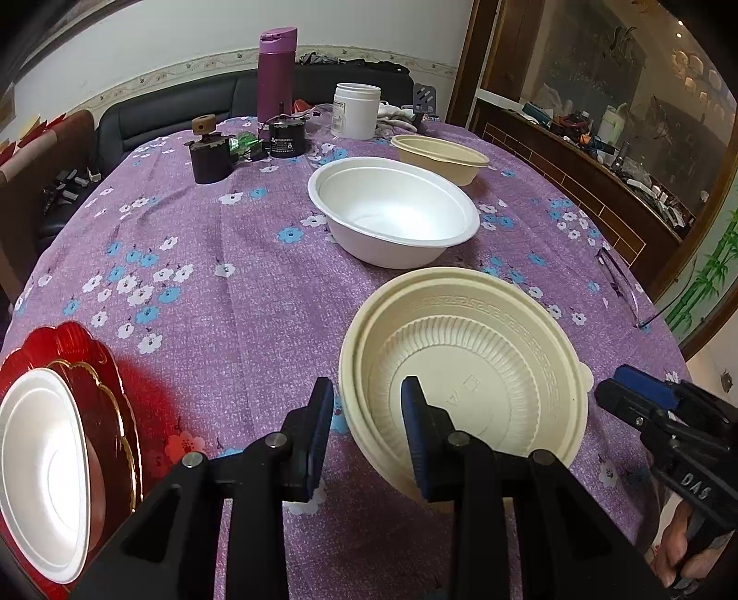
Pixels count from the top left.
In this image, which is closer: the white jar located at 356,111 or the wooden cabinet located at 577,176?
The white jar.

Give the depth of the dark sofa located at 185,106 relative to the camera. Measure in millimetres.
892mm.

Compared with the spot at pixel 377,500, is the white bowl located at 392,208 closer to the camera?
Nope.

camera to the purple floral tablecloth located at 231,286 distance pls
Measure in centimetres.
20.8cm.

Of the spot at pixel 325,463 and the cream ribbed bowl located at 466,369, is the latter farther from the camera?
Yep.

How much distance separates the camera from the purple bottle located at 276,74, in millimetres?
328mm.

